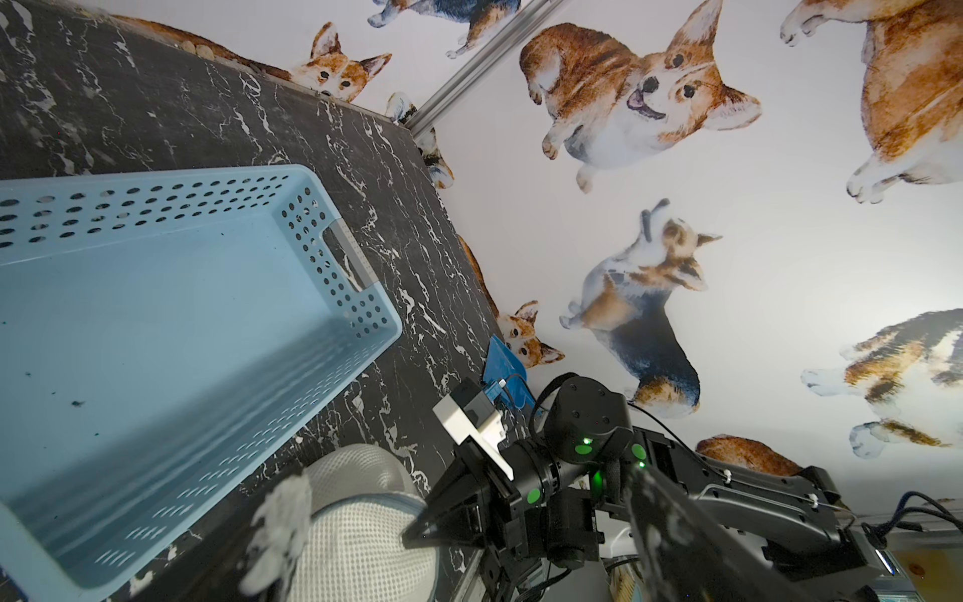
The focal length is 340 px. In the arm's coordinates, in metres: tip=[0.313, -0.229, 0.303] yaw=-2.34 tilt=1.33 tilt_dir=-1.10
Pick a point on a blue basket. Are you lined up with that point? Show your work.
Blue basket: at (188, 327)
Where the gripper would land if it went straight down: (141, 551)
Error right in the picture ≈ -0.043 m (measured in the arm's xy plane; from this camera angle, the point appears right of the landing spot)
Error up in the picture ≈ 0.151 m
Picture right, in the arm's axes = (cos(yaw), sin(yaw)) = (cos(-2.34), sin(-2.34)) = (-0.696, -0.718)
Picture up, in the arm's axes = (-sin(yaw), cos(yaw)) = (0.718, -0.696)
Move = error right × picture right + error up × picture up = -0.043 × (-0.696, -0.718) + 0.151 × (0.718, -0.696) = (0.138, -0.074) m
New position = tip + move = (0.313, -0.229) + (0.138, -0.074) = (0.451, -0.303) m
Length of the move = √(0.138² + (-0.074)²) = 0.157 m
Lined up (within 0.02 m)? 0.157 ≥ 0.02, so no
